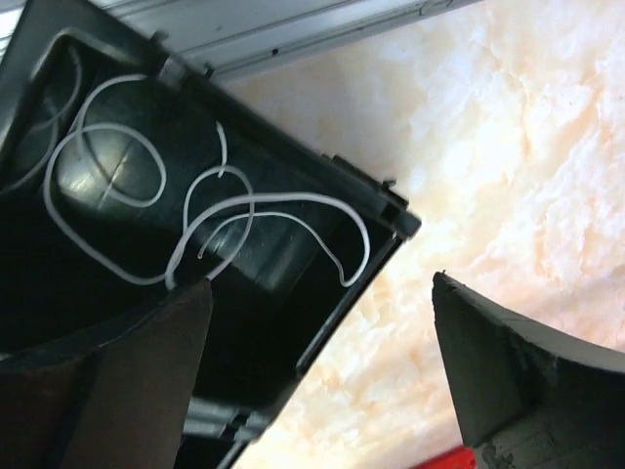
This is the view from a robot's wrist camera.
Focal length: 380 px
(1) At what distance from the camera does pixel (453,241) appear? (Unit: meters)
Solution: 0.273 meters from the camera.
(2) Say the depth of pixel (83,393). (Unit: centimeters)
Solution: Close to 7.0 centimeters.
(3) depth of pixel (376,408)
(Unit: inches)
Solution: The camera is 12.9 inches from pixel (376,408).
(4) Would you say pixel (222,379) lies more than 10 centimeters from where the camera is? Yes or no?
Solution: yes
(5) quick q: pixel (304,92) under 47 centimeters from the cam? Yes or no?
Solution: yes
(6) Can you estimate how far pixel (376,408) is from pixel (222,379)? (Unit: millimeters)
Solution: It comes to 198 millimeters.
